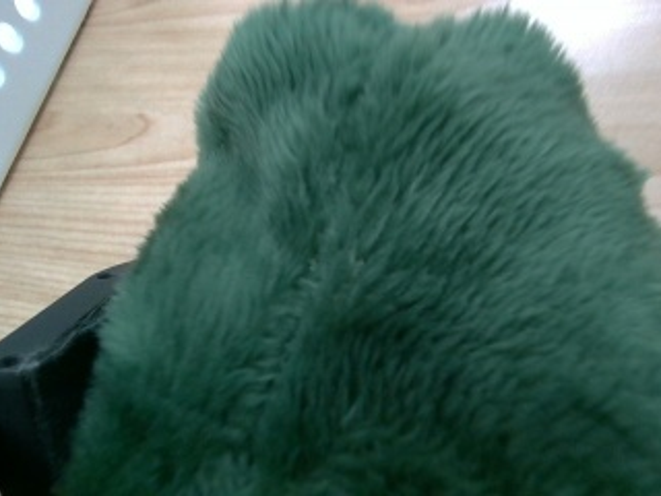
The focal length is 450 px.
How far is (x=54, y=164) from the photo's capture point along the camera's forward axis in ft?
0.53

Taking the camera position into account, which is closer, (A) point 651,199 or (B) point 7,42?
(A) point 651,199

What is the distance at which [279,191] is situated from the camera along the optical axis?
57mm

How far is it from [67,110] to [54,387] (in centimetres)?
13.9

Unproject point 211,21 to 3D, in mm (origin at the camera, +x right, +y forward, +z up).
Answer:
(-44, 169, 84)

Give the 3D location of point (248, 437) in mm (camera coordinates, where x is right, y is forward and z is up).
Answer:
(-9, 52, -22)

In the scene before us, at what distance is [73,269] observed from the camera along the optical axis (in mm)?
141

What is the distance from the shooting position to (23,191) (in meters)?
0.16

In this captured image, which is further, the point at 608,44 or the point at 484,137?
the point at 608,44

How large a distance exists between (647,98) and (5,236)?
0.20m

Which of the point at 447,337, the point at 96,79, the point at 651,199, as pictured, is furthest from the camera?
the point at 96,79

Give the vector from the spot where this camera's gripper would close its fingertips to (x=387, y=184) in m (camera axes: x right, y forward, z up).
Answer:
(-0.008, -0.059, 0.014)

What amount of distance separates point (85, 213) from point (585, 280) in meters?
0.15

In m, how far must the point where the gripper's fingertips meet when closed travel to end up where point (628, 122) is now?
0.07

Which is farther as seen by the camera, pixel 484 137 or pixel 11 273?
pixel 11 273

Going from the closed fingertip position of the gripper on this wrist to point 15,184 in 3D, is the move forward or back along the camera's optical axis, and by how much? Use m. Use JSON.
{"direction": "forward", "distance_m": 0.050}

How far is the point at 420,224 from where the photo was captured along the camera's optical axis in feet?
0.17

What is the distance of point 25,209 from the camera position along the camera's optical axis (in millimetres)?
156

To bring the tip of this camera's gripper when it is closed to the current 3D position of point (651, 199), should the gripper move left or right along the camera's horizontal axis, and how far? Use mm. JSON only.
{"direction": "right", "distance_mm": 64}

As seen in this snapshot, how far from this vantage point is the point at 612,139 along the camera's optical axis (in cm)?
11.3

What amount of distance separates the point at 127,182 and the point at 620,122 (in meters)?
0.15

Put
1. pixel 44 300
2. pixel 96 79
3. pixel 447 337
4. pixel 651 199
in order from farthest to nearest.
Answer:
1. pixel 96 79
2. pixel 44 300
3. pixel 651 199
4. pixel 447 337

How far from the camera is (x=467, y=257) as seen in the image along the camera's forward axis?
5.1 centimetres

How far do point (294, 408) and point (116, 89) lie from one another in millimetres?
157

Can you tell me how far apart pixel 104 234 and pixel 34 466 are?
92 mm

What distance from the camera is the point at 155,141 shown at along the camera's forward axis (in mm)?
153

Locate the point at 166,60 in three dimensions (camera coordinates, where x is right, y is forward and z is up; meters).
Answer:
(-0.060, 0.167, 0.069)
